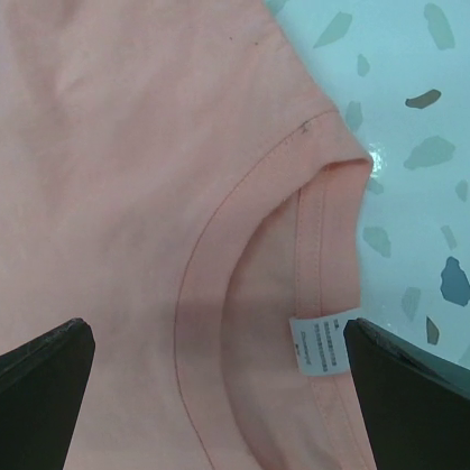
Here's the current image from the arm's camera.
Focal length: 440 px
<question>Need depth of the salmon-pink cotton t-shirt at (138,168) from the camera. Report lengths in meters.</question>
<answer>0.189 m</answer>
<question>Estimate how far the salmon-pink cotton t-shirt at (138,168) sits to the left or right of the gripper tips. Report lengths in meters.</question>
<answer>0.034 m to the left</answer>
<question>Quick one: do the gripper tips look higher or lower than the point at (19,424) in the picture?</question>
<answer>higher</answer>
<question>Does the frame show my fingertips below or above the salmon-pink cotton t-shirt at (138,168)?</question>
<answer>below</answer>
